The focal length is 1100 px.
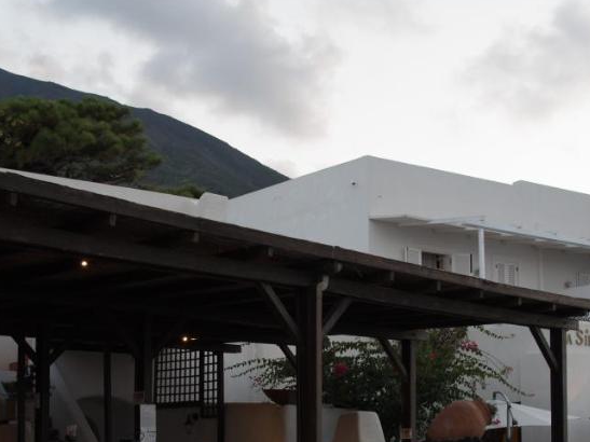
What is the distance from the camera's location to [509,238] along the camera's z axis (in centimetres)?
2505

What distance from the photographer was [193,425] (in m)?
18.8

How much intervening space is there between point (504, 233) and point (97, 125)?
49.2 ft

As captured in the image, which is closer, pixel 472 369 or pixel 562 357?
pixel 562 357

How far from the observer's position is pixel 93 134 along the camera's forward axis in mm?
33695

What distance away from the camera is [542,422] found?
17684 mm

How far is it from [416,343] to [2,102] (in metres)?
14.9

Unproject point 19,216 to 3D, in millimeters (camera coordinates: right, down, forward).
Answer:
(-2140, -34, 8619)

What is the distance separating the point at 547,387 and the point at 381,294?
32.7 feet

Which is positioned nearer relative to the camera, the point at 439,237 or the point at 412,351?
the point at 412,351

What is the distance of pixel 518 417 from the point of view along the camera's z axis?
18.0m

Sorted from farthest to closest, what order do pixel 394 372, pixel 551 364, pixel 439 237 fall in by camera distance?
pixel 439 237
pixel 394 372
pixel 551 364

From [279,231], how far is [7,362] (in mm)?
7671

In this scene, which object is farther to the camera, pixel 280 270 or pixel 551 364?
pixel 551 364

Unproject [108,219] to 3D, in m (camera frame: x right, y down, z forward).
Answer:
(-1.48, -0.01, 8.77)

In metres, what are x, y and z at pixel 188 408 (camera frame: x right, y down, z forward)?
(-1.84, 3.22, 18.83)

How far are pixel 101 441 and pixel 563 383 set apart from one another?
8575 millimetres

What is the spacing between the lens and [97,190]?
18.1 metres

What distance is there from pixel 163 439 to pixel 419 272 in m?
9.14

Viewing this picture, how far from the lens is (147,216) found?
8.73 metres

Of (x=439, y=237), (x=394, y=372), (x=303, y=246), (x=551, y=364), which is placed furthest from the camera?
(x=439, y=237)

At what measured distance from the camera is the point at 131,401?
791 inches

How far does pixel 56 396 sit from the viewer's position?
1917 centimetres
